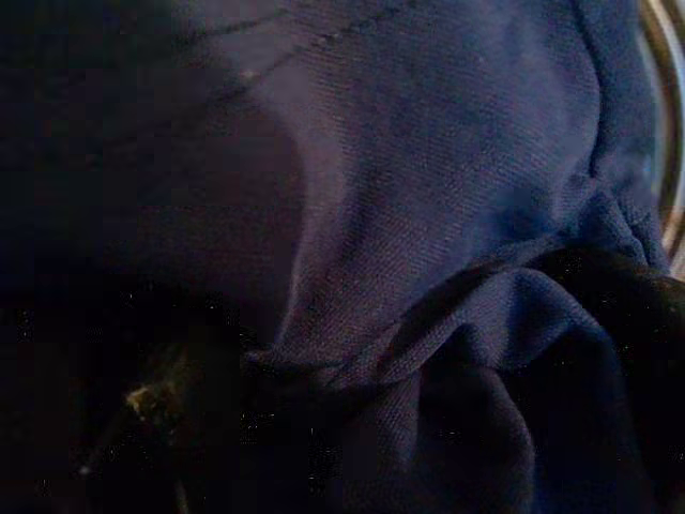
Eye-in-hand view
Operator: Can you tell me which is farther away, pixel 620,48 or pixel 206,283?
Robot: Pixel 620,48
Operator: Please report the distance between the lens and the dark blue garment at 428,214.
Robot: 7.1cm
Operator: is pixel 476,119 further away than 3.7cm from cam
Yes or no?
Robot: Yes
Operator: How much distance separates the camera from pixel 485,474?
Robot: 7.0cm
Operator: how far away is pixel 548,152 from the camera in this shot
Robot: 7.8cm
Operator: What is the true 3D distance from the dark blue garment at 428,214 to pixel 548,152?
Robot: 2.7cm
